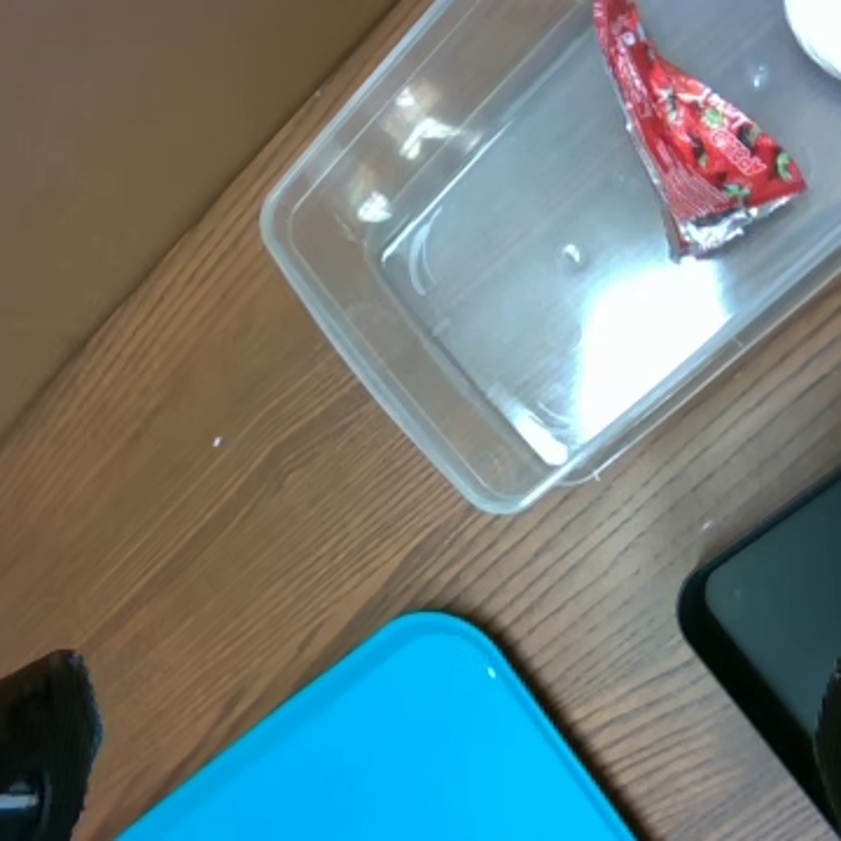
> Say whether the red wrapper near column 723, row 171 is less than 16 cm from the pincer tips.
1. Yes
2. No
2
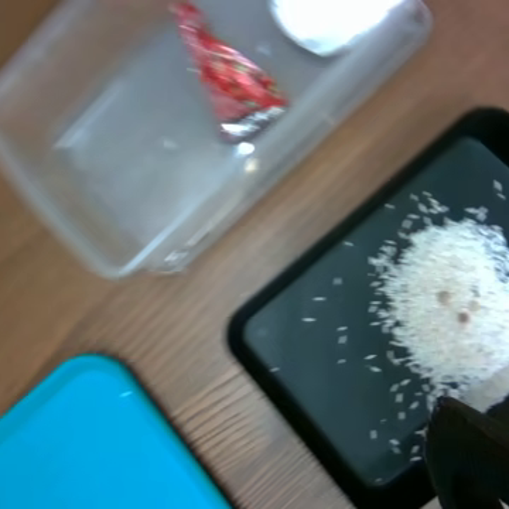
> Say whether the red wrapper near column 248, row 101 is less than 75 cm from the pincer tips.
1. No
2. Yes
2
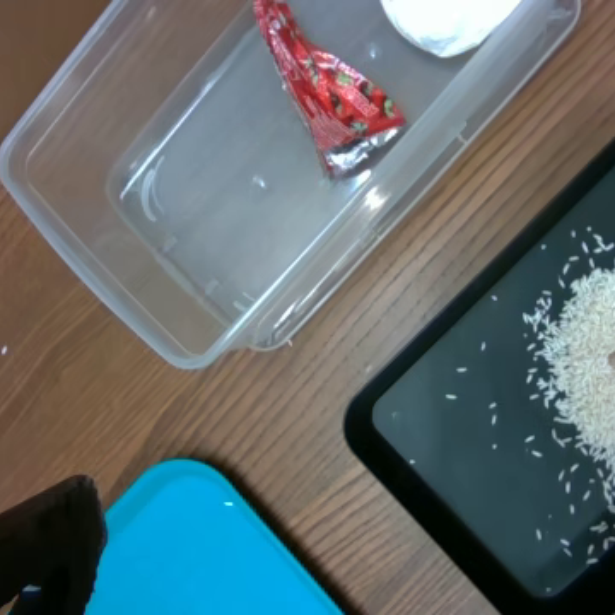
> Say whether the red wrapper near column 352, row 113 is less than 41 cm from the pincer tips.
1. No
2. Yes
2
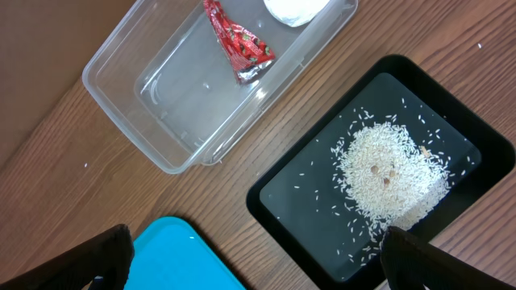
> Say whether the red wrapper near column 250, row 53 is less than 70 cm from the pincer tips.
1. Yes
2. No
1
